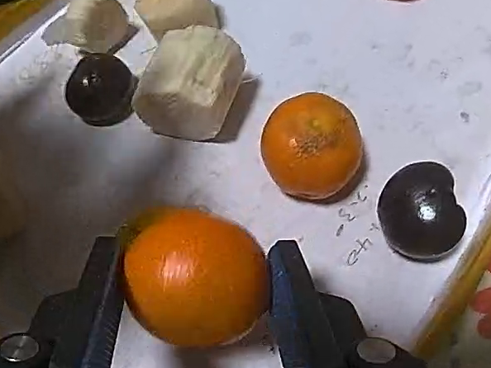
> If you nudge a selection box from the orange at pixel column 312, row 145 to the dark round fruit at pixel column 421, row 220 on this image using arrow keys, do you press left or right?
right
> Suppose this picture is shown in an ordinary, unmirrored preview. Does the dark round fruit at pixel column 421, row 220 appear on the left or right side of the orange at pixel column 312, row 145?
right
> If a loop walks image rows from top to bottom, which of the orange at pixel column 312, row 145 or the dark round fruit at pixel column 421, row 220 does it hit last?
the dark round fruit
